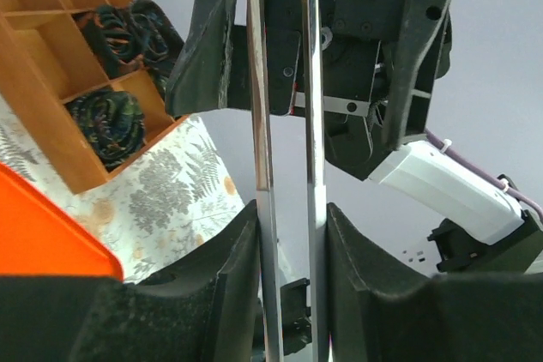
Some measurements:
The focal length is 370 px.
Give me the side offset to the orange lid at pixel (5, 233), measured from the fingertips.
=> 24.6 cm left
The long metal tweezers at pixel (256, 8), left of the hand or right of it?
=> Left
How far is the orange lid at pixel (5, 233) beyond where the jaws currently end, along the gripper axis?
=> Roughly 6.8 cm
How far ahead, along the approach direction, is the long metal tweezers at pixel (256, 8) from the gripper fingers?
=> Roughly 3.5 cm
